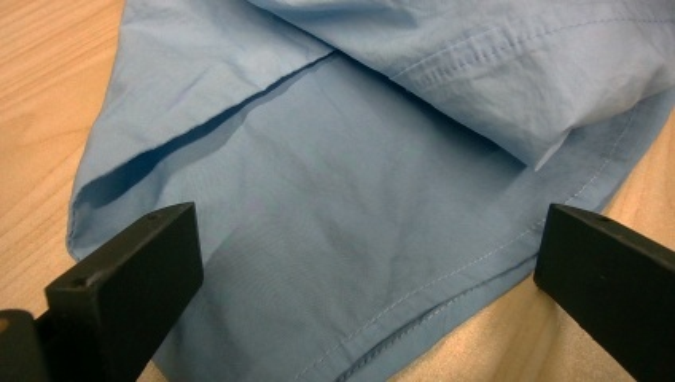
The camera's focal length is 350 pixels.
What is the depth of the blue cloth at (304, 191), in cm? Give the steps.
Physical span ≈ 15.8 cm
Endpoints: (74, 191), (615, 191)
Span in the image = 615 - 74 = 541 px
Depth = focal length × physical span / span in the image = 350 × 15.8 / 541 = 10.2 cm
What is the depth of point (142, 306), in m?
0.06
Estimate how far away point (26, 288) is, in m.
0.09
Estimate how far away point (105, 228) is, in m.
0.10
